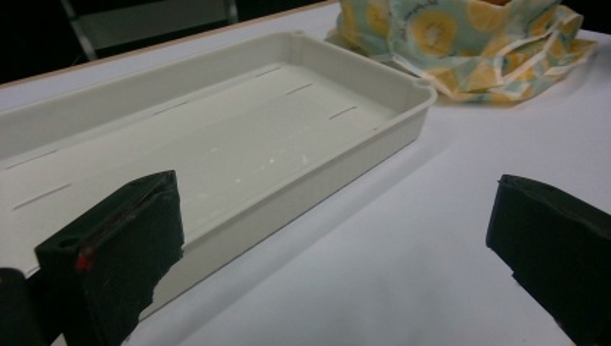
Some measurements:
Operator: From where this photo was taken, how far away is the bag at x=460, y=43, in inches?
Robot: 11.9
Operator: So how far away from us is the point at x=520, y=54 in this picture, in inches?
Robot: 13.3
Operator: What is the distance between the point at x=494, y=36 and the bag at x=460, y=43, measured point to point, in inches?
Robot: 1.6
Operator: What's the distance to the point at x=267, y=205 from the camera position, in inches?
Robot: 7.0
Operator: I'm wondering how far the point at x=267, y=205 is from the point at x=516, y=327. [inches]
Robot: 5.5
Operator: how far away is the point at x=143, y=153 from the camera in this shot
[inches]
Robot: 10.0
